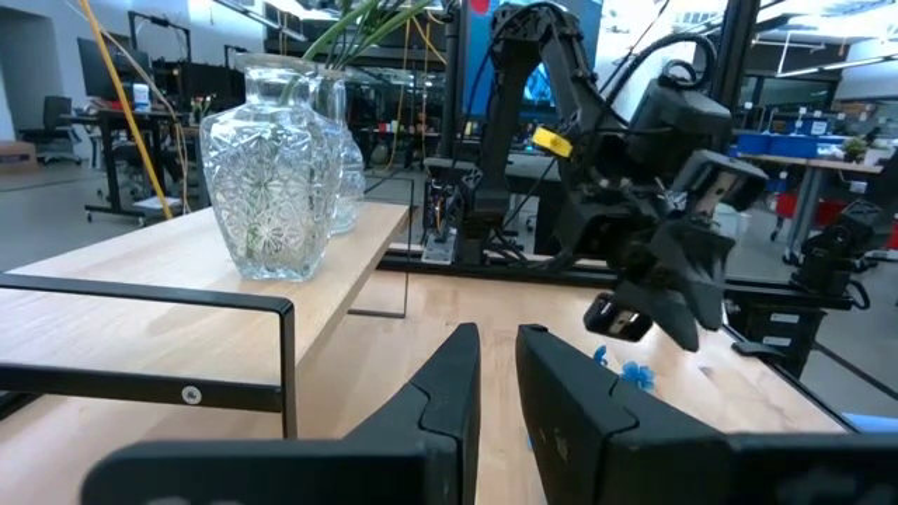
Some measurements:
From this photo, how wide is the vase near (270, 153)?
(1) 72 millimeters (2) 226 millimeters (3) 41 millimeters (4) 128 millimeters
(1) 72 millimeters
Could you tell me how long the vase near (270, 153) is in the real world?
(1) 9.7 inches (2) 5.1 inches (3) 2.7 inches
(2) 5.1 inches
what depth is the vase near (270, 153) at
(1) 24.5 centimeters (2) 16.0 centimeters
(1) 24.5 centimeters
